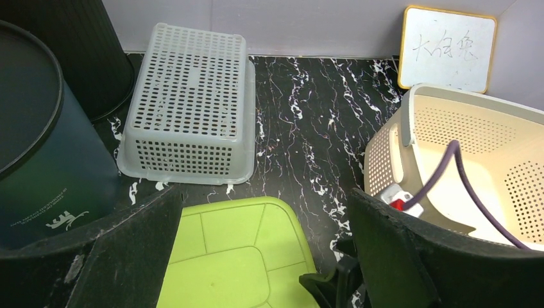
Q: You're trying to reach the white basket @ column 187, row 141. Move left or right?
A: left
Q: Tell me if the black ribbed cylinder @ column 68, row 22 is further right than the fingers.
A: no
Q: What is the Euclidean distance from the gripper fingertips to the dark round bin @ column 59, row 178 in centimeters?
A: 28.9 cm
Q: what's the forward distance to the black ribbed cylinder @ column 68, row 22 from the fingertips along the gripper's axis
I need it in centimeters.
A: 32.3 cm
Q: Along the approach axis, how far is the white basket @ column 187, row 141 ahead of the jaws in centimeters?
A: 23.9 cm
